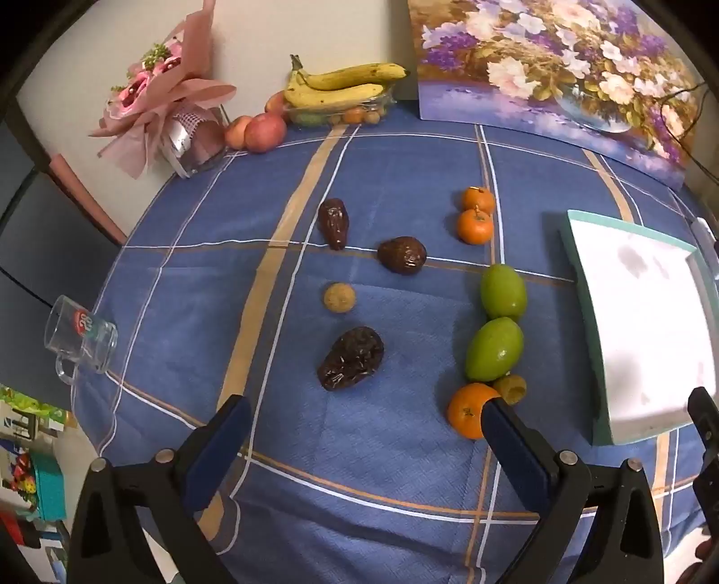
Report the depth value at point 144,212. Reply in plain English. Along the camera's viewing axis, point 144,212 is 42.3 centimetres out.
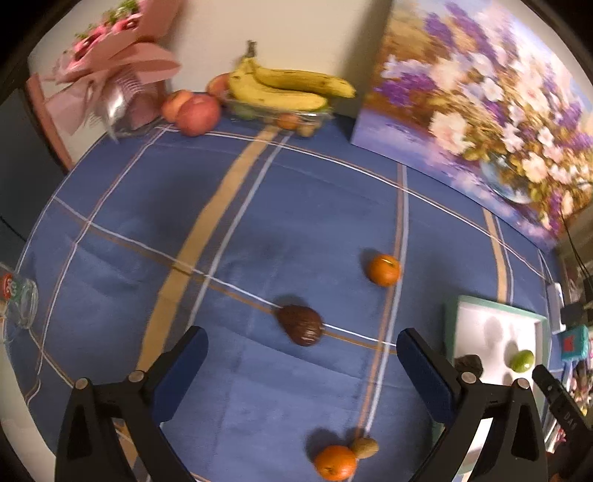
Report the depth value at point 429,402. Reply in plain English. Along the camera's viewing axis, point 429,402 is 6.7 centimetres out.
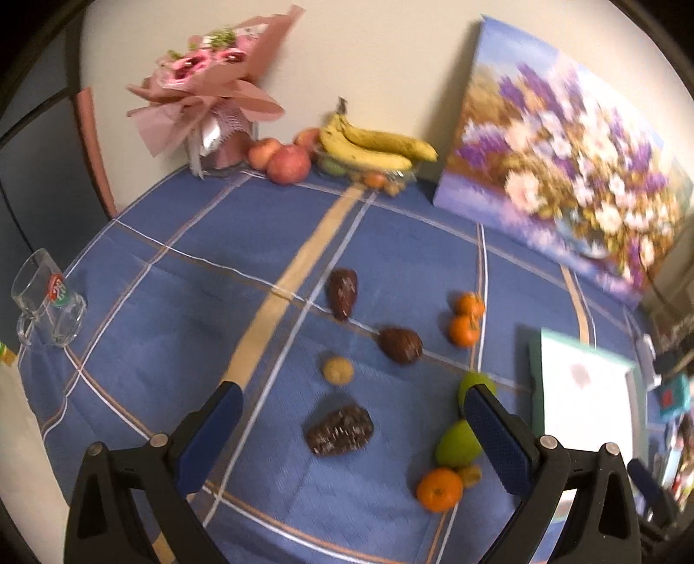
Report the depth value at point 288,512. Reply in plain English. Along the camera's viewing axis, point 288,512 is 16.4 centimetres out.
